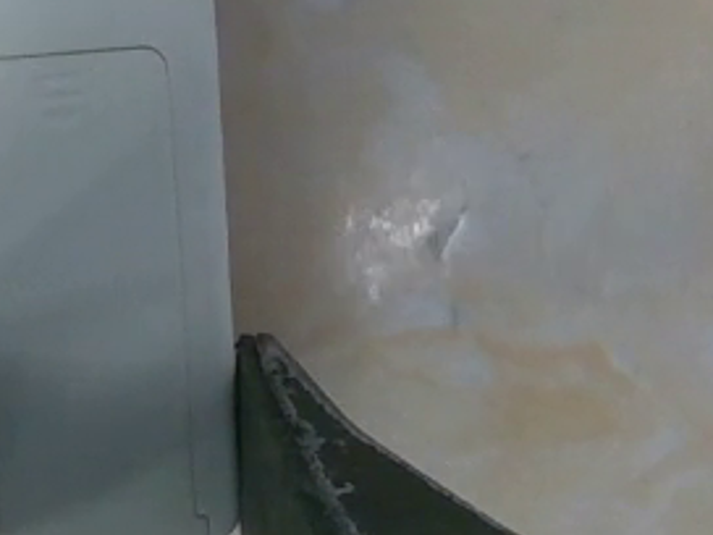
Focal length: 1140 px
Q: Checking: how far is the spot at x=268, y=510 from the spot at x=197, y=35?
a) 1.3 inches b) 5.0 inches c) 2.0 inches d) 3.1 inches
A: c
Q: Checking: how far is the spot at x=231, y=465 from the spot at x=515, y=85?
a) 2.3 inches b) 0.9 inches c) 1.4 inches
A: a
Q: Checking: how far is the spot at x=386, y=418 from the spot at x=648, y=452?
a) 1.4 inches b) 2.9 inches
A: a
Q: What's the range from the camera to the spot at x=268, y=510?
a) 4.3 inches b) 2.4 inches
A: a
Q: So how far away from us is the spot at x=654, y=3 in this picture?
a) 5.8 inches b) 4.1 inches
A: a
Q: Range to the spot at x=386, y=418?
a) 4.3 inches b) 6.4 inches
A: b
Q: If you measured from the camera, would the spot at x=648, y=452 or the spot at x=231, y=465 be closer?
a) the spot at x=648, y=452 b) the spot at x=231, y=465
A: b
Q: the depth at the spot at x=197, y=35?
a) 7.5 inches b) 4.8 inches
A: b
